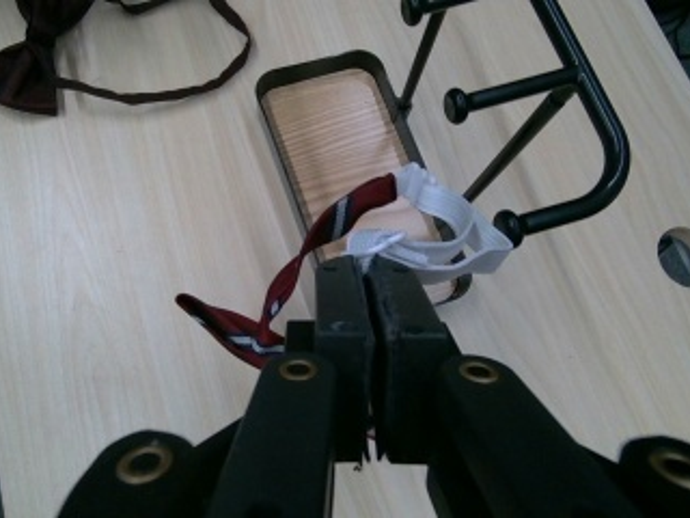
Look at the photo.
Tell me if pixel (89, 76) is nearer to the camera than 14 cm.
No.
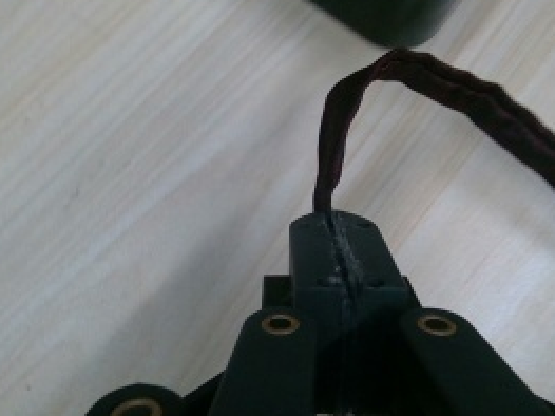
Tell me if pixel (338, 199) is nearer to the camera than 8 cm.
No.
